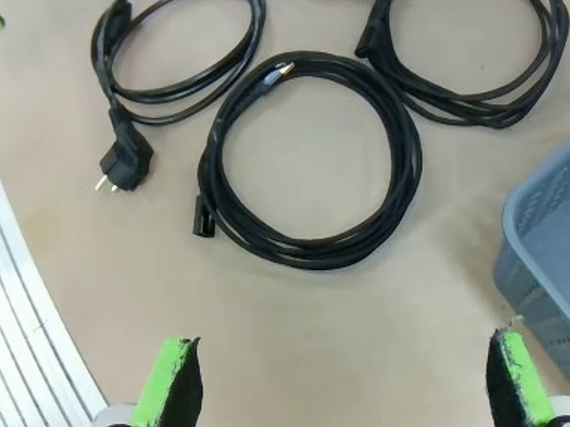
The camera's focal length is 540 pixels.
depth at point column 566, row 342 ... 25.6 centimetres
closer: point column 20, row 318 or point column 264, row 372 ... point column 264, row 372
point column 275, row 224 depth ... 39.7 centimetres
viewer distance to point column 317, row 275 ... 38.0 centimetres
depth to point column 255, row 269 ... 39.1 centimetres
